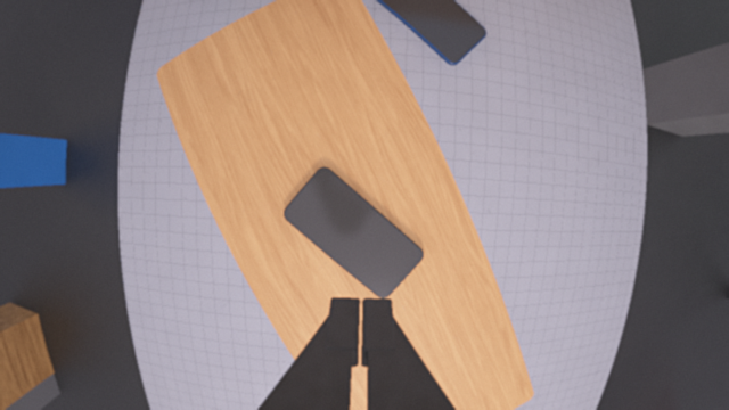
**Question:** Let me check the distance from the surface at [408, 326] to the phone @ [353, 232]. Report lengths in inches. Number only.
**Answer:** 5.5

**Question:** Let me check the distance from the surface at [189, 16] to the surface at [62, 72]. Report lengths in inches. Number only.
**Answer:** 59.4

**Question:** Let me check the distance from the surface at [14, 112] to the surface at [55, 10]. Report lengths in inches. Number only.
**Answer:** 23.8

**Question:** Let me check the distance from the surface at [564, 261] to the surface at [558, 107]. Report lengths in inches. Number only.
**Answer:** 8.3

